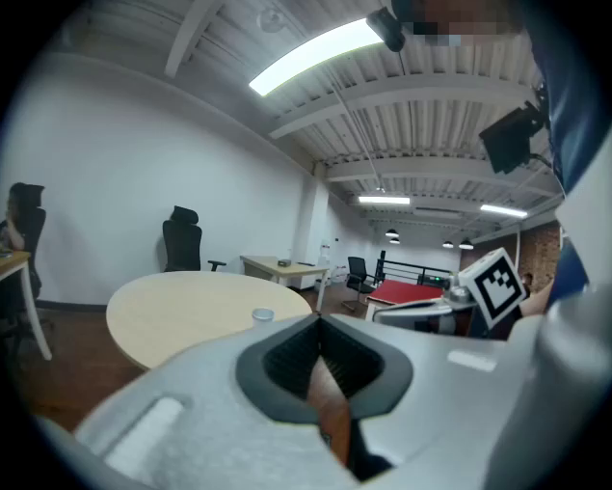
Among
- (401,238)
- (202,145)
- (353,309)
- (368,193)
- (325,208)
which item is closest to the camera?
(202,145)

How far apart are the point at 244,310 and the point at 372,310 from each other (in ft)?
2.626

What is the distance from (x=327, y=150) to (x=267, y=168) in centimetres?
113.2

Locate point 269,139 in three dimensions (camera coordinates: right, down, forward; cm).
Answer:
(-53.1, -149.6, 176.6)

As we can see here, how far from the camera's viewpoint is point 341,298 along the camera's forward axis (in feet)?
8.792

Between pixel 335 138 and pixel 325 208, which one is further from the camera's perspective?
pixel 325 208

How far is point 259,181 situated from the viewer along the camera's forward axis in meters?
1.917

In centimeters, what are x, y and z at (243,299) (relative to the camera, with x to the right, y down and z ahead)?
(-30.3, 26.4, 65.5)

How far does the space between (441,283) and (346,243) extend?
4572mm

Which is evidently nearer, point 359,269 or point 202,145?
point 202,145

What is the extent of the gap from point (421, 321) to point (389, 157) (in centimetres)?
274.4

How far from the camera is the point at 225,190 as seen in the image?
1.574m

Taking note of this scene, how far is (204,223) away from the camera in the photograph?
1466mm

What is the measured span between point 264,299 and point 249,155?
6.100ft

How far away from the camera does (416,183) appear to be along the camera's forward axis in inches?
98.87

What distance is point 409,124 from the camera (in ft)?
4.093

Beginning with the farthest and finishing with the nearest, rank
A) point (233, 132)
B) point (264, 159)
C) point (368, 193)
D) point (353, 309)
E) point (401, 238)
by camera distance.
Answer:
1. point (401, 238)
2. point (368, 193)
3. point (353, 309)
4. point (264, 159)
5. point (233, 132)

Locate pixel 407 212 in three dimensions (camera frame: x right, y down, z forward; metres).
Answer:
(3.262, -1.033, 4.057)

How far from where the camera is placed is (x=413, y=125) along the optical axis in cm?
123.5

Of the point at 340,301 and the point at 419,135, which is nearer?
the point at 419,135

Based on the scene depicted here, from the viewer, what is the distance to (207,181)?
4.567 feet

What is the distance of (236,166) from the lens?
1612 mm

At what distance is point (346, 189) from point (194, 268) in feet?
12.376
